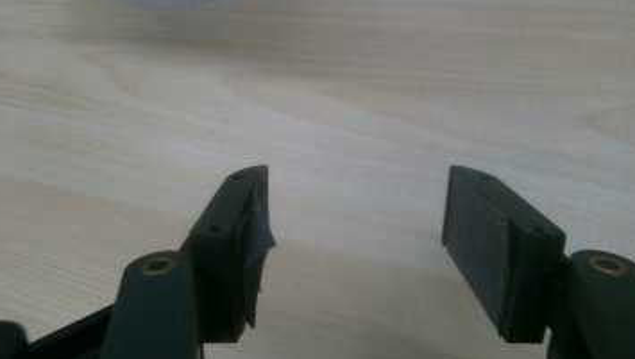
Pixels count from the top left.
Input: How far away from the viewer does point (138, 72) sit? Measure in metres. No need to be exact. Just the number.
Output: 0.19
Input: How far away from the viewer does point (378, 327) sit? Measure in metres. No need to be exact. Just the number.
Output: 0.14
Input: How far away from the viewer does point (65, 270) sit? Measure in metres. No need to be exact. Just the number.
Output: 0.17
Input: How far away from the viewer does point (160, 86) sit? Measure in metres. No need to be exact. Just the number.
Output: 0.19
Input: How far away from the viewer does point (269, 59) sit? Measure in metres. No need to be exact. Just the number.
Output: 0.18
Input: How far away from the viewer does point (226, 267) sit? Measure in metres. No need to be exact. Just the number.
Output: 0.07
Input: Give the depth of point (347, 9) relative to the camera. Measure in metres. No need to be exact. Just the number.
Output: 0.17
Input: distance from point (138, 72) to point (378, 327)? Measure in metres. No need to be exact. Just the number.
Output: 0.16
